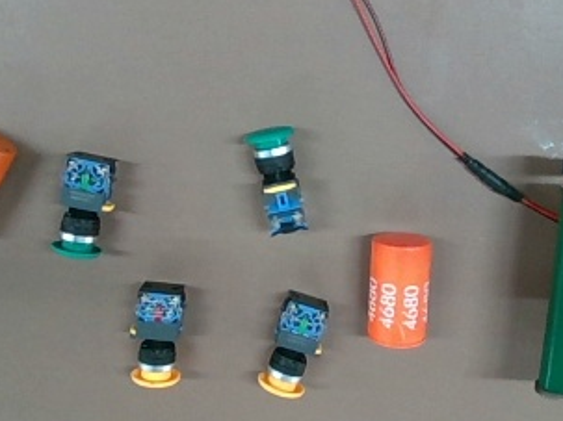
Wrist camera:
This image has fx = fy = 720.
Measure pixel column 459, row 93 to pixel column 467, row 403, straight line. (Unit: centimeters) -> 26.2cm
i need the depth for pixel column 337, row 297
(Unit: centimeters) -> 59.4cm
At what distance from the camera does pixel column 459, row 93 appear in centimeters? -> 55.4cm
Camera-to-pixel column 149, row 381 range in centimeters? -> 57.8cm
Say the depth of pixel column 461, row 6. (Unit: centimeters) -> 53.9cm
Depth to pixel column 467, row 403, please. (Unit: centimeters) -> 61.4cm
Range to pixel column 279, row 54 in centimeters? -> 54.8cm
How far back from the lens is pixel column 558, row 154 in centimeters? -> 56.5cm
